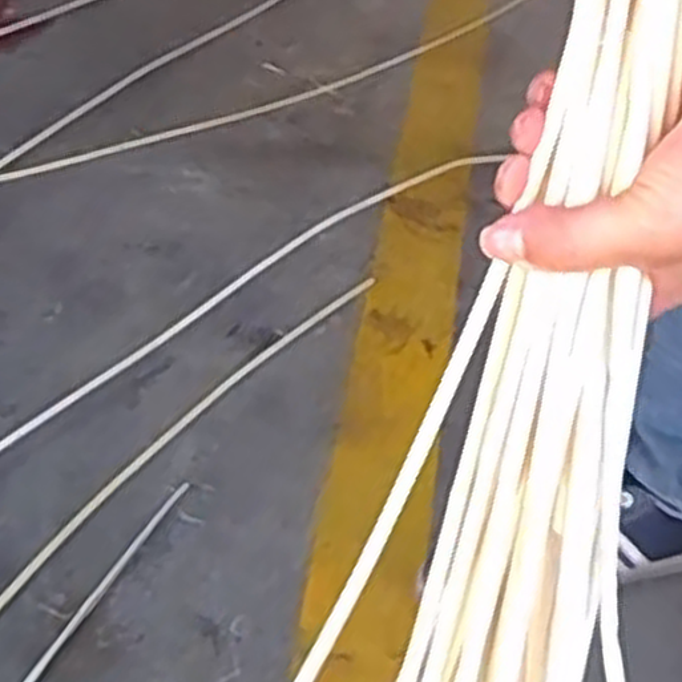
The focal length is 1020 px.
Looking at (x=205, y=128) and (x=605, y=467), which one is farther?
(x=205, y=128)

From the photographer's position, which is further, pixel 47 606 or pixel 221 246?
pixel 221 246

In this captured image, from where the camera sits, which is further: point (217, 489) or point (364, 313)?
point (364, 313)

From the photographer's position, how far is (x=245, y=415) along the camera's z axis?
1019 mm

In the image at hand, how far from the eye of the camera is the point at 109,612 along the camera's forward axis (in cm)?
85.3

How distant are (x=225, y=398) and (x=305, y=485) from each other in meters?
0.141

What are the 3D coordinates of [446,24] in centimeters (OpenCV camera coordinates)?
(17.3, -52.0, 163.7)

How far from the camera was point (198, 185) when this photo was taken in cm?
133.6

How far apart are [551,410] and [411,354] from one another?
694 mm

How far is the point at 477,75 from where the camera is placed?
5.136 feet

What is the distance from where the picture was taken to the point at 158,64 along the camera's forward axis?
157.1cm

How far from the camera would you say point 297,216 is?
124.1cm

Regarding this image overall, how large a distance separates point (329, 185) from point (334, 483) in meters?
0.478

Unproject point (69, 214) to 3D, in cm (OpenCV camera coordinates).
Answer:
(-33.2, -15.8, 128.6)

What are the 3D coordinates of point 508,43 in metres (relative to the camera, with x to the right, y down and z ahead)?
(0.267, -0.474, 1.580)

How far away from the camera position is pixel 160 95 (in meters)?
1.505

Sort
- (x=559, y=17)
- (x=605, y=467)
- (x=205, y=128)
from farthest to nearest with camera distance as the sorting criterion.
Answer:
1. (x=559, y=17)
2. (x=205, y=128)
3. (x=605, y=467)

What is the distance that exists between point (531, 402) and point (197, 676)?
0.521 meters

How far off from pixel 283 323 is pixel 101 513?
0.290 metres

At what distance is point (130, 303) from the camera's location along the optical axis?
1.139 m

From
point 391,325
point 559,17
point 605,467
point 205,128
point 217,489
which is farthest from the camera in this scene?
point 559,17

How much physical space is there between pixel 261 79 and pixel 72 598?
906 mm

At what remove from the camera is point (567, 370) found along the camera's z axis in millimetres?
371
